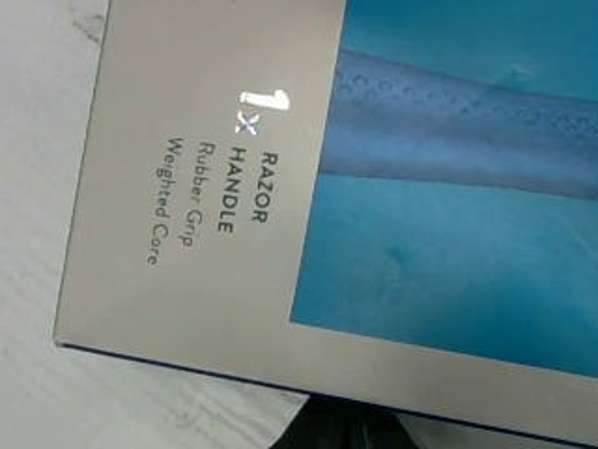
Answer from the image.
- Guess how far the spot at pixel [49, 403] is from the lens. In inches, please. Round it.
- Around 6 in.
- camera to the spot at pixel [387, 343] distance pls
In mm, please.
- Around 117 mm.
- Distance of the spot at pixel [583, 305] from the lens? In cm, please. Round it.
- Around 11 cm.
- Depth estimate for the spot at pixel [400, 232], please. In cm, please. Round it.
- Around 12 cm.
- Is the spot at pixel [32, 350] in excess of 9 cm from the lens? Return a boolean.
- True
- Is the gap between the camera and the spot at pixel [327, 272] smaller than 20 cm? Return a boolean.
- True
